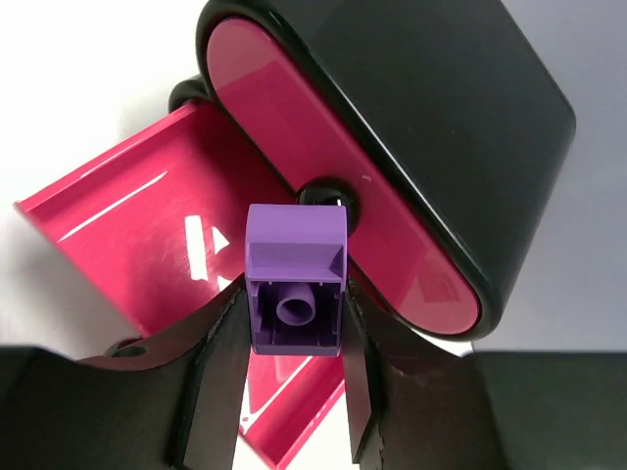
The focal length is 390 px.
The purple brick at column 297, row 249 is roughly 31 mm across.
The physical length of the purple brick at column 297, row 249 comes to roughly 53 mm.
